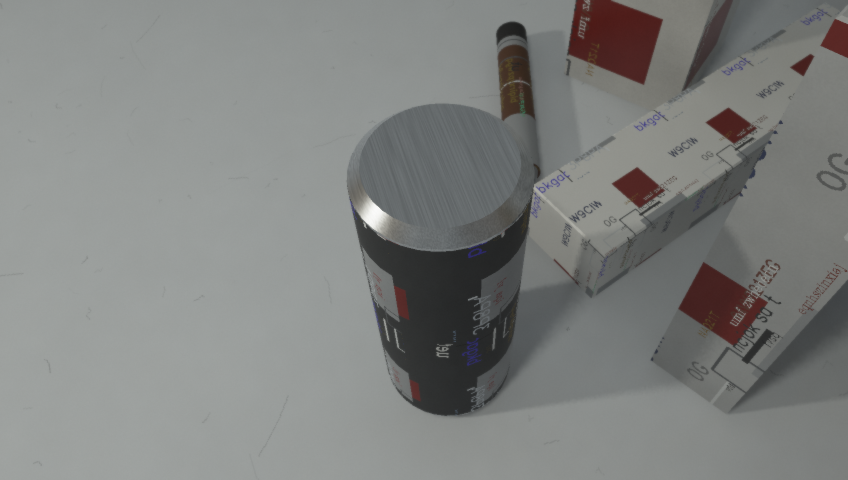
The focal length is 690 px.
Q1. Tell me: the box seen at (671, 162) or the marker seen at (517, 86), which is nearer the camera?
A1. box

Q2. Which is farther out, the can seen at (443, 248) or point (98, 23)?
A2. point (98, 23)

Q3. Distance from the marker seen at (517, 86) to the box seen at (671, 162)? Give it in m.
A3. 0.097

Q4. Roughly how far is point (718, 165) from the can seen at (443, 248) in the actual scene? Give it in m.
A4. 0.184

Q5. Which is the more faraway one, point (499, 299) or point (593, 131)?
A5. point (593, 131)

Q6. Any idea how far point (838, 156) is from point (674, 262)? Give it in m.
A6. 0.159

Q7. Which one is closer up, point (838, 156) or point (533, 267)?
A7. point (838, 156)

